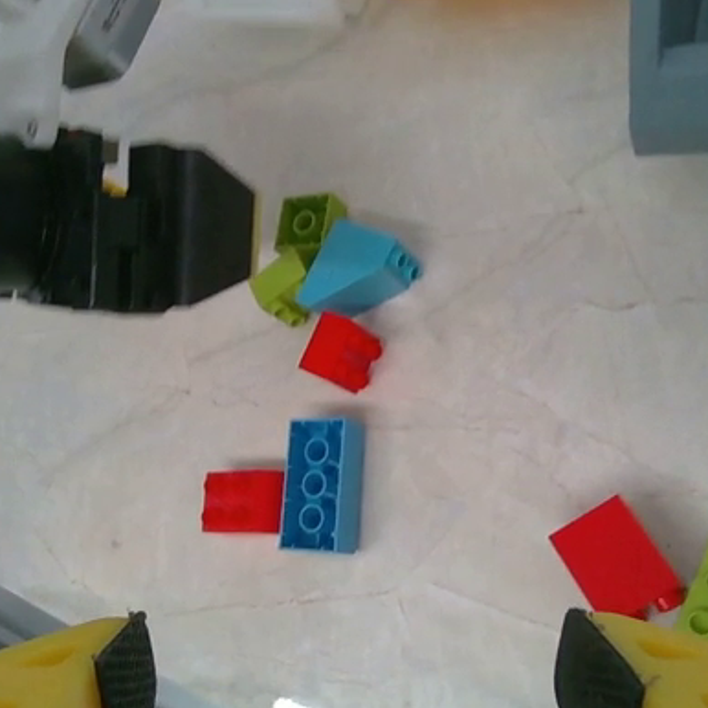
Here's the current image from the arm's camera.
Prompt: Would the red lego @ (617, 565) be in the half of this photo touching the neighbouring image if the neighbour went on the right? Return JSON.
Response: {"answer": "yes"}

Prompt: After turning this image a quarter turn clockwise, is the small blue plastic lego brick @ (323, 464) below or above the red lego @ (617, 565)? Return JSON.
Response: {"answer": "above"}

